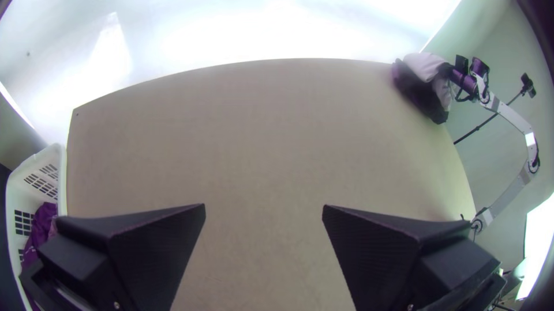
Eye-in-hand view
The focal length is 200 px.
Question: What distance separates the surface at (x=246, y=53) from the camera?
Options: 542 millimeters | 2074 millimeters | 1061 millimeters | 277 millimeters
Answer: 542 millimeters

Question: Compared to the surface at (x=171, y=144), how much farther from the lens is the surface at (x=381, y=139)?
Options: 95 millimeters | 26 millimeters | 50 millimeters | 183 millimeters
Answer: 95 millimeters

Question: So how far away from us is the surface at (x=297, y=177) in this picture?
Options: 177 millimeters | 353 millimeters
Answer: 353 millimeters

Question: Tell me the distance from the viewpoint to the surface at (x=225, y=56).
Options: 276 millimeters | 1947 millimeters | 1015 millimeters | 529 millimeters
Answer: 529 millimeters

Question: Distance of the surface at (x=319, y=103) from the lens?
Options: 241 millimeters | 1417 millimeters | 435 millimeters | 786 millimeters
Answer: 435 millimeters

Question: Determine whether the surface at (x=315, y=38) is located at a distance greater than 1000 millimeters from the camera.
Options: Yes | No
Answer: No

